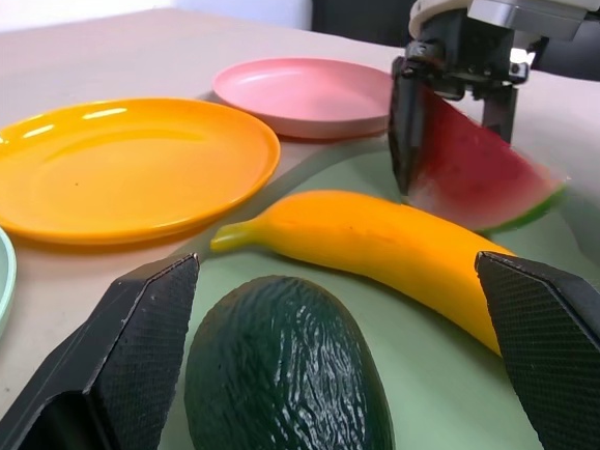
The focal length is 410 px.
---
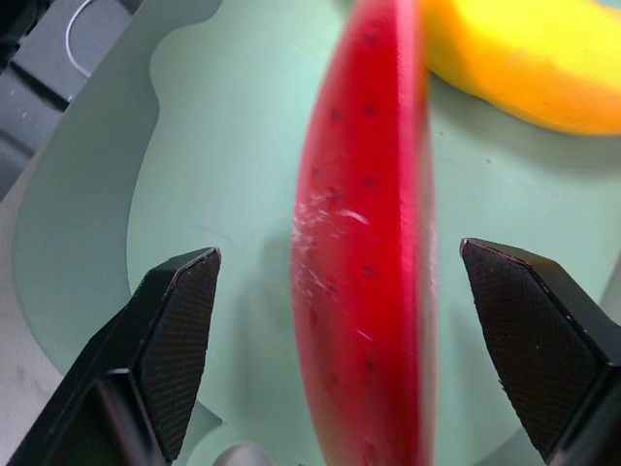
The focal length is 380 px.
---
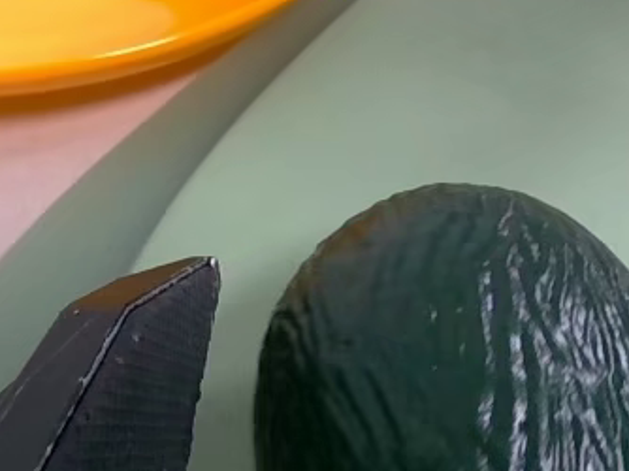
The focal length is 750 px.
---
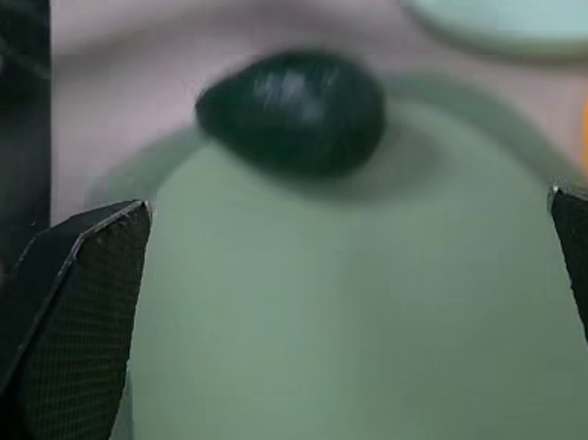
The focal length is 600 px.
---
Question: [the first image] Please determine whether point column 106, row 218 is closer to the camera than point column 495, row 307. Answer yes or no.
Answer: No

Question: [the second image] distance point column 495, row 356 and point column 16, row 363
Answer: Around 13.5 centimeters

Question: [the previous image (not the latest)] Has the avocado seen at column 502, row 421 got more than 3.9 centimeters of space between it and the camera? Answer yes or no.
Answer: Yes

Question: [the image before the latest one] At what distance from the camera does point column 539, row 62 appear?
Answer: Around 17.9 centimeters

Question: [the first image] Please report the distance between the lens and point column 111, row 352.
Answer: Around 6.0 centimeters

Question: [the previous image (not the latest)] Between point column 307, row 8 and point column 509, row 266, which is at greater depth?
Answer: Point column 307, row 8

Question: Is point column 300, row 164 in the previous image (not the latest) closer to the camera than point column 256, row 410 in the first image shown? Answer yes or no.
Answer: No

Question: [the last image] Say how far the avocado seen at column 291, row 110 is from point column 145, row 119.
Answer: Around 9.6 centimeters

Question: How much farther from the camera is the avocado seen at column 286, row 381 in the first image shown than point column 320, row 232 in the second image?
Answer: 2.0 centimeters

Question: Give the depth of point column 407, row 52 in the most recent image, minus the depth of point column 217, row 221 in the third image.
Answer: 15.8 centimeters

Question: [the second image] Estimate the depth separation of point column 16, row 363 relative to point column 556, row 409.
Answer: Around 4.9 centimeters

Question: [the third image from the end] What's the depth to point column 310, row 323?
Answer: Around 8.3 centimeters

